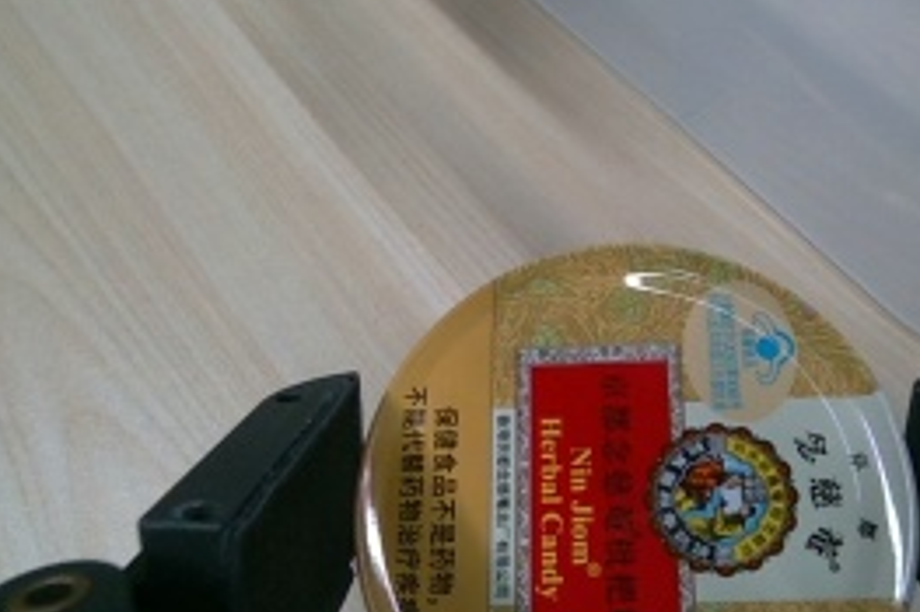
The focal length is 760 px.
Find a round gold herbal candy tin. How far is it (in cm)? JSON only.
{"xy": [641, 505], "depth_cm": 8.6}
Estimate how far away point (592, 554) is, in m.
0.084
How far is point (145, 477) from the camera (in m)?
0.147
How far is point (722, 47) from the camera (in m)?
0.181
